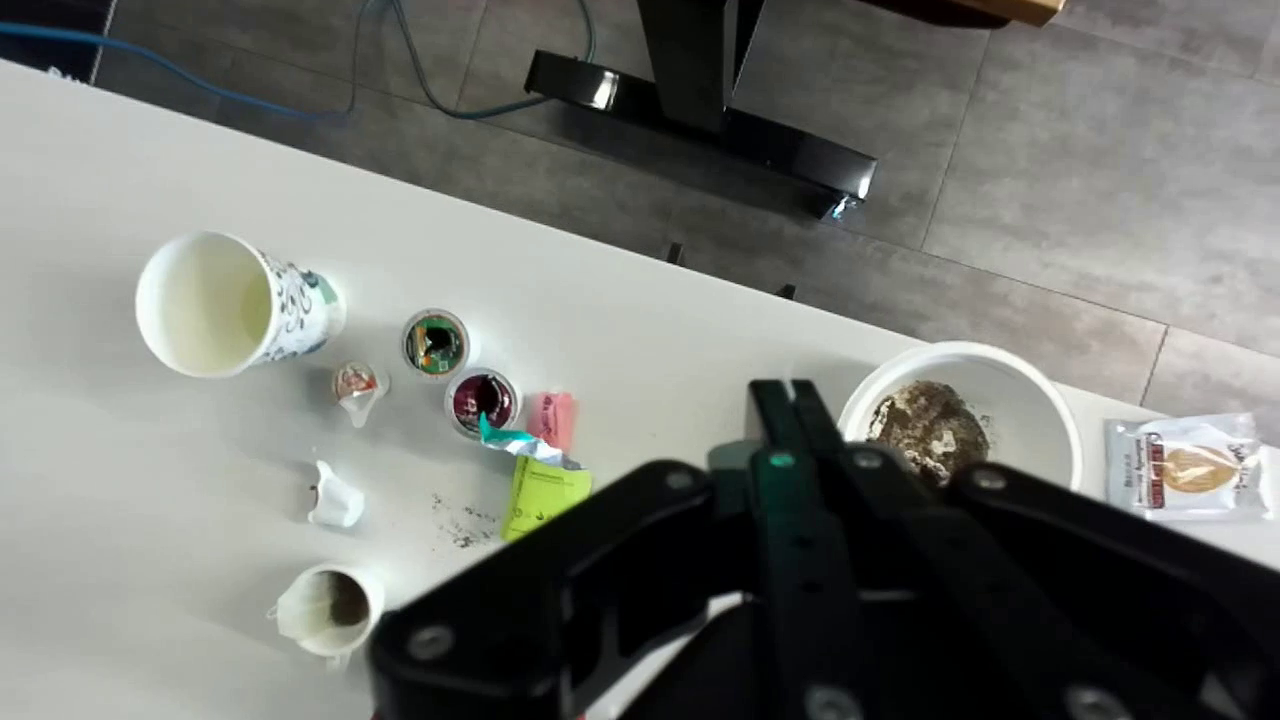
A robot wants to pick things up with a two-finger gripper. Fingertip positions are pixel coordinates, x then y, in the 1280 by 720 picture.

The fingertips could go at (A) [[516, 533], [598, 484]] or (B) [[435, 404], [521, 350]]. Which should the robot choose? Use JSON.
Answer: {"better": "B", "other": "slips"}

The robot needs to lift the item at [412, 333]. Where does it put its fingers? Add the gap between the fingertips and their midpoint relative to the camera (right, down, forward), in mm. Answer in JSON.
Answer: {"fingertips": [[449, 431], [536, 383]], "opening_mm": 71, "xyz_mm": [-107, 31, 513]}

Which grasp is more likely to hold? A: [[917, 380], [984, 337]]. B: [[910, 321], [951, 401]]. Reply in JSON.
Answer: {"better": "B", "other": "slips"}

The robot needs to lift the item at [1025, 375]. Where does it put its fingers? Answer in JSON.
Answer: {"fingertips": [[960, 406], [982, 319]]}

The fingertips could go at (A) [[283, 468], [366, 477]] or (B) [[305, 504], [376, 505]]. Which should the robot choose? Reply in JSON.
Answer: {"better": "B", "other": "slips"}

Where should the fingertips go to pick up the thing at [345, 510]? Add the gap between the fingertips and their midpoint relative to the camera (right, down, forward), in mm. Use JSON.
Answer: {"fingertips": [[313, 488], [377, 493]], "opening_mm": 50, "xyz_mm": [-223, 96, 547]}

